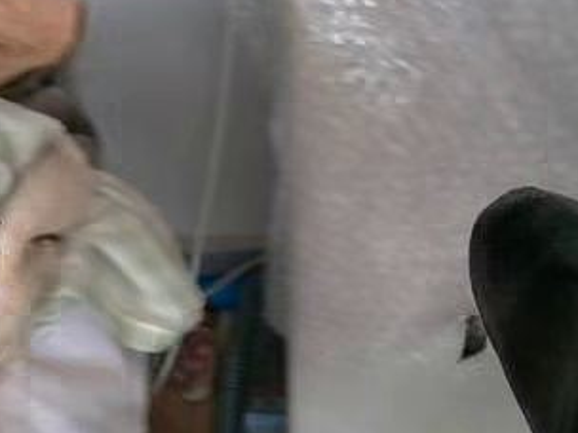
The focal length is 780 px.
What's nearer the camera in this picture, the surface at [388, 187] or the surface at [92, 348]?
the surface at [92, 348]
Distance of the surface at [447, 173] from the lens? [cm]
about 41.5 centimetres
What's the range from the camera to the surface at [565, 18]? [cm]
about 36.2 centimetres
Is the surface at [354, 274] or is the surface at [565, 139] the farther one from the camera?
the surface at [354, 274]
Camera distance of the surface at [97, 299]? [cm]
about 36.9 centimetres
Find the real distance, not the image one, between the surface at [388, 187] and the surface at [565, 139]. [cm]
about 8.9 centimetres
